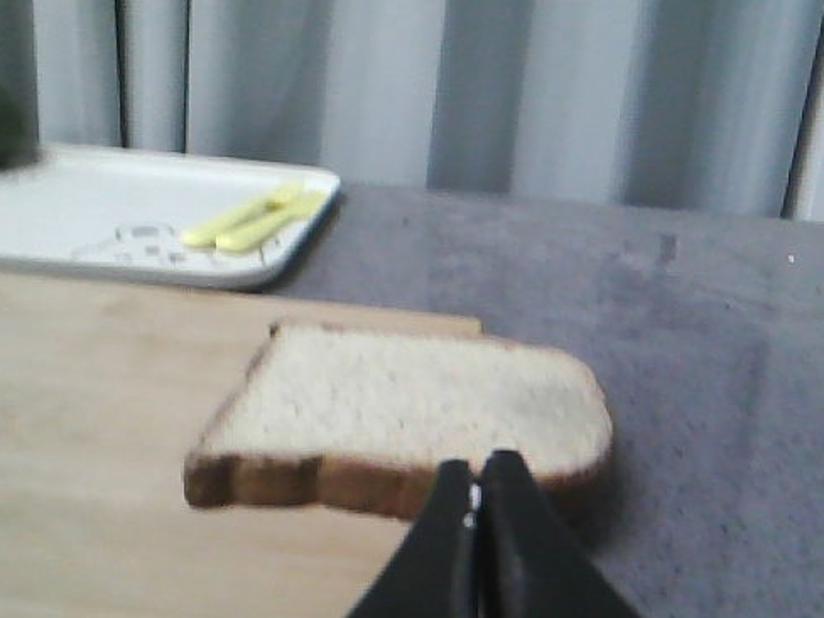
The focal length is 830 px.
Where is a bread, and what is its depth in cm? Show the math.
Location: (345, 419)
Edge pixels: (218, 413), (611, 435)
Apparent span = √((611 - 218)² + (435 - 413)²) = 394 px
Real span ≈ 13.4 cm
Depth = focal length · real span / apparent span = 830 · 13.4 / 394 = 28.2 cm
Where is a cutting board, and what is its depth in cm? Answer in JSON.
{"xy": [93, 596], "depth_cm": 22.2}
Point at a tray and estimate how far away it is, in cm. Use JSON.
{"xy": [85, 210], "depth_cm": 58.0}
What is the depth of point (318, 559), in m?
0.243
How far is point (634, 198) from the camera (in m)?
0.760
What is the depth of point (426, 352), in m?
0.338
